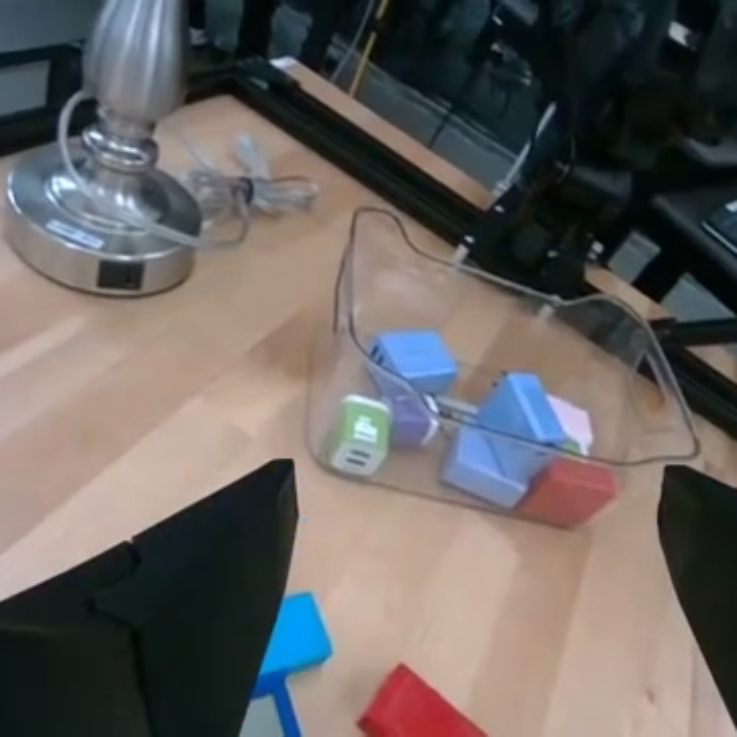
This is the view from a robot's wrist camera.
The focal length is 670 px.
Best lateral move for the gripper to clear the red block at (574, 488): left.
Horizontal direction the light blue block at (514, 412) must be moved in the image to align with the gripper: left.
